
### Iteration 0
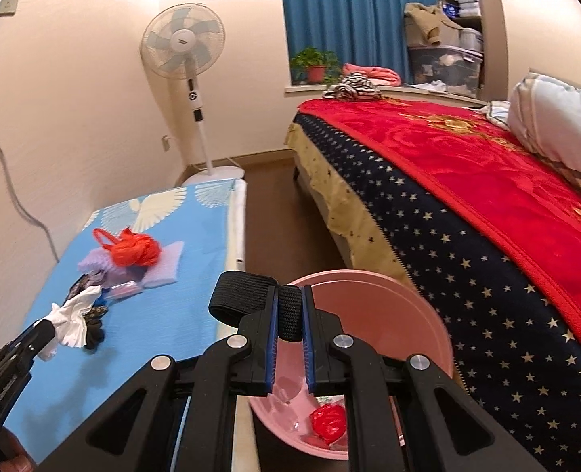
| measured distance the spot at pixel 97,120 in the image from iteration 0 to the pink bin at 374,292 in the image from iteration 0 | 942 millimeters. |

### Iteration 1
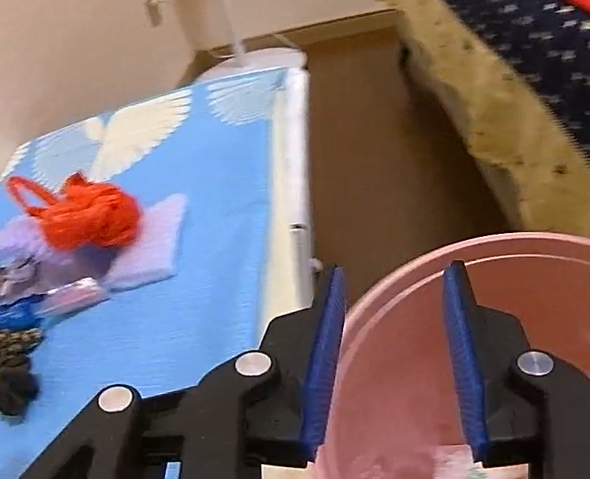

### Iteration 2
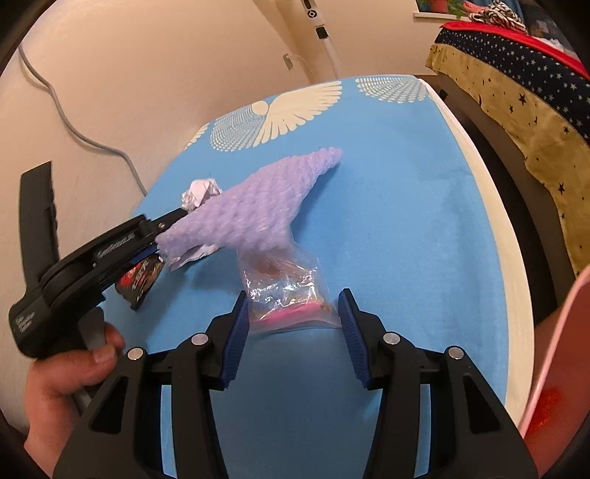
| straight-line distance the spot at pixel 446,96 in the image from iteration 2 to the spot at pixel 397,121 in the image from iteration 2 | 943 millimeters. |
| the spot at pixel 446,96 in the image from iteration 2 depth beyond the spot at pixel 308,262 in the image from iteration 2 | 565 millimeters. |
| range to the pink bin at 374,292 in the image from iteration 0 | 342 millimeters. |
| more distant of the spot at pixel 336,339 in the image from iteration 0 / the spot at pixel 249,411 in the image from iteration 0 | The spot at pixel 249,411 in the image from iteration 0. |
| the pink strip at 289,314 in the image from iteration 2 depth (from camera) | 118 millimeters. |
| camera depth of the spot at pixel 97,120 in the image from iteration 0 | 583 millimeters. |
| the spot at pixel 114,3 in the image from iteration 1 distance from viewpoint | 1014 millimeters. |
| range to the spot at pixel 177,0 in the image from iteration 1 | 1453 millimeters. |
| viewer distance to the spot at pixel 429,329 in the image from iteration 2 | 92 millimeters. |
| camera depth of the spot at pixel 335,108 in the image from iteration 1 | 1233 millimeters. |
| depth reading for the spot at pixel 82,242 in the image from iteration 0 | 459 millimeters. |
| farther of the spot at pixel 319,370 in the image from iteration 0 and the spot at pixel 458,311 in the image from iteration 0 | The spot at pixel 458,311 in the image from iteration 0. |
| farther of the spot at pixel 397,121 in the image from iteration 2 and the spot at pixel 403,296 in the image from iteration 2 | The spot at pixel 397,121 in the image from iteration 2. |
